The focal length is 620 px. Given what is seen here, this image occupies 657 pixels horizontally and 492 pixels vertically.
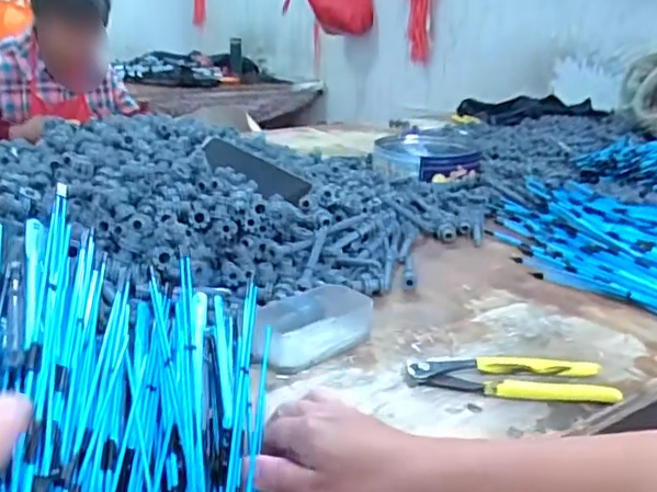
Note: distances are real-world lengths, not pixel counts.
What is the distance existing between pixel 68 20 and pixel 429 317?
4.952 ft

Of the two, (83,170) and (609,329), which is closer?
(609,329)

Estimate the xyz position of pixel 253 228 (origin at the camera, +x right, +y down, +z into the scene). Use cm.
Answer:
(-8.7, -2.0, 71.7)

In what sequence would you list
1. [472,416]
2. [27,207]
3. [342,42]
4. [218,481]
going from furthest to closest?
[342,42] > [27,207] > [472,416] > [218,481]

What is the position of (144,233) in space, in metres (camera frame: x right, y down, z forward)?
(-0.195, -0.013, 0.649)

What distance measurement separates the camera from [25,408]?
0.257 meters

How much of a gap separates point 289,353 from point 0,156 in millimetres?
551

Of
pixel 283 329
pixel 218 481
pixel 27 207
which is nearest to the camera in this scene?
pixel 218 481

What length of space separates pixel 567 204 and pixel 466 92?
1.062 metres

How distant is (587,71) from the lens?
179.8 cm

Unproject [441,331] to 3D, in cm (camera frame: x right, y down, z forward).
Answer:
(11.1, 8.4, 62.3)

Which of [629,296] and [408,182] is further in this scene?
[408,182]

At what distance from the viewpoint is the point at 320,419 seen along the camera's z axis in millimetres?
370

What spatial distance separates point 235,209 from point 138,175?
0.126 metres

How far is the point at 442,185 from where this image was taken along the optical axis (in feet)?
3.334

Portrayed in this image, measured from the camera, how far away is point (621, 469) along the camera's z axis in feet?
1.079

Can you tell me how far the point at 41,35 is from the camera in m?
1.805

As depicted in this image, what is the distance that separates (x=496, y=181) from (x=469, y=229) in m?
0.189

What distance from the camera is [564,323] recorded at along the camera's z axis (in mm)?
644

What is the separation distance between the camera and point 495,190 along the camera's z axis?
1007mm

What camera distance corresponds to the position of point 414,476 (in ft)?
1.105

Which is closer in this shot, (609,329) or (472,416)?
(472,416)

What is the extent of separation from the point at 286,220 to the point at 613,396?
38.7 centimetres
